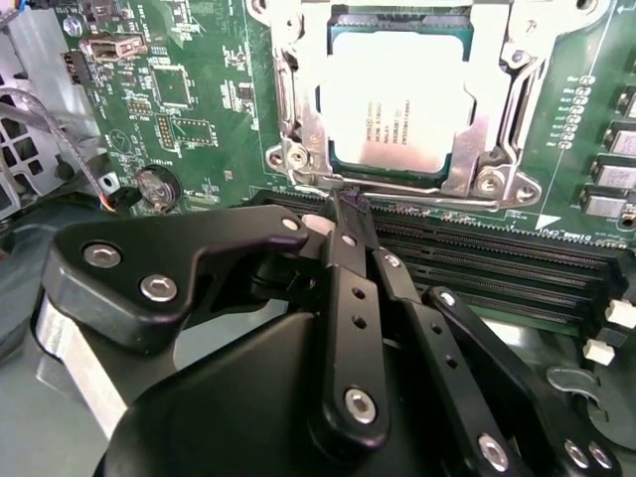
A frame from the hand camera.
**How far is pixel (279, 407) to pixel (83, 294)? (in inches)**
It's about 1.5 in.

**As seen in the photo, which lies farther from the camera: pixel (278, 434) or pixel (401, 144)?**
Probably pixel (401, 144).

**Quick check: how far is pixel (303, 29) from pixel (540, 180)? (in inches)**
Just about 3.6 in.

**distance camera pixel (154, 149)
(in inches)**
Maybe 7.3 in.

**Measure the straight-line distance from pixel (401, 144) to pixel (278, 434). (in inches)**
They're about 3.9 in apart.

**what is distance of pixel (540, 180) to the camera
(in inches)**
Pixel (540, 180) sits about 5.1 in away.

**Which is further into the scene, pixel (303, 29) or pixel (83, 294)?**
My answer is pixel (303, 29).

